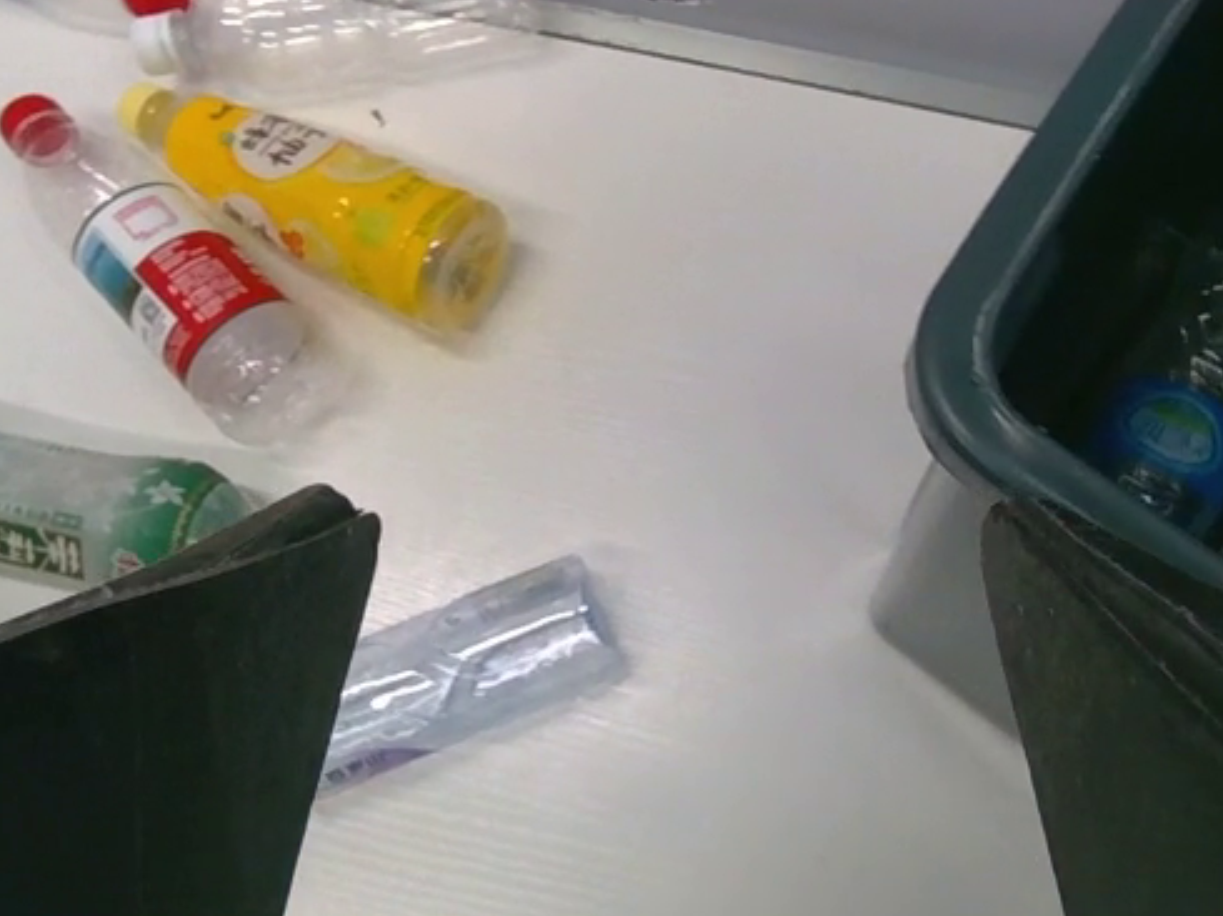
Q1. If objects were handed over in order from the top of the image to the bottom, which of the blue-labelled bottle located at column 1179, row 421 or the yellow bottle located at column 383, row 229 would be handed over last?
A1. the blue-labelled bottle

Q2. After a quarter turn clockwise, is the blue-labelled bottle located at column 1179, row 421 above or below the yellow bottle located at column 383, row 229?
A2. below

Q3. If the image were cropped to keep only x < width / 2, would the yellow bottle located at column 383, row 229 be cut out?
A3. no

